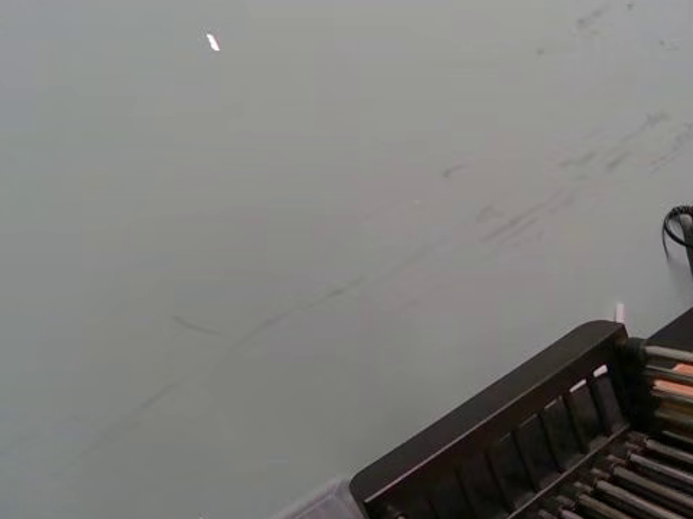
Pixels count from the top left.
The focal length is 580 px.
How far does pixel (661, 107) lie from the point of view of this shot?
[1] 9.8 inches
[2] 4.7 inches
[3] 20.4 inches
-> 3
Estimate the distance that separates pixel (484, 61) and pixel (661, 107).
[1] 21.9 inches
[2] 13.1 inches
[3] 7.9 inches
[4] 36.5 inches
-> 3
From pixel (49, 90), how far is pixel (233, 278)?
[1] 6.2 inches
[2] 3.6 inches
-> 1
i need the depth for pixel (436, 498)
[1] 27.0 inches
[2] 14.6 inches
[3] 7.8 inches
-> 2
Depth reading at pixel (49, 90)?
[1] 7.4 inches
[2] 4.0 inches
[3] 25.1 inches
[4] 13.6 inches
-> 4
From where this photo was taken, how far away is pixel (303, 147)?
[1] 8.2 inches
[2] 57.3 inches
[3] 30.0 inches
[4] 15.7 inches
-> 4
Give the depth of pixel (484, 61) relative to the camera.
[1] 11.5 inches
[2] 5.1 inches
[3] 17.3 inches
[4] 7.7 inches
-> 3
How far back from the lens is pixel (192, 516)?
[1] 16.2 inches
[2] 3.4 inches
[3] 35.4 inches
[4] 7.4 inches
-> 1
